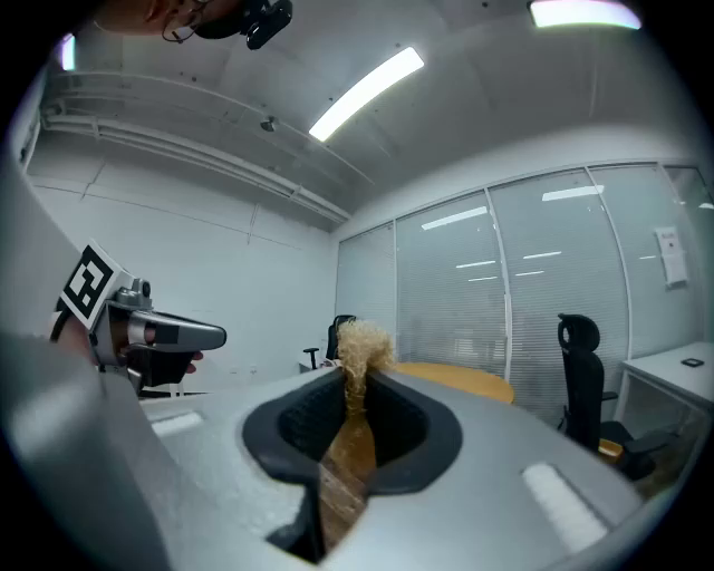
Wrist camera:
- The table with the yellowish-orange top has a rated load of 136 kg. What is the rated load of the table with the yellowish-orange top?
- The table's rated load is 136 kg.
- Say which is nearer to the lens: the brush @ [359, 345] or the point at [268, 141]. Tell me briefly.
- It looks like the brush @ [359, 345] is nearer.
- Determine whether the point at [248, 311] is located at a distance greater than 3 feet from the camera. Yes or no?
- Yes.
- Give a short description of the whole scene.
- A wide-angle view shows an indoor room with white walls, bright ceiling lights and glass partitions with blinds. In the foreground, dark jaws surround something with tan, bristly fibres, and a hand on the left holds a grey device with a black-and-white square marker. Black office chairs and tables stand further back.
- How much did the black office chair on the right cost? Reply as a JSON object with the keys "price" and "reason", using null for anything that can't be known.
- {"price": null, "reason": "The photo doesn't show what the chair cost."}
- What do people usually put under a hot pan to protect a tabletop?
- A trivet or heatproof mat
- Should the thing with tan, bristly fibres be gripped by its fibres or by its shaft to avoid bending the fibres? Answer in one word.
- Shaft
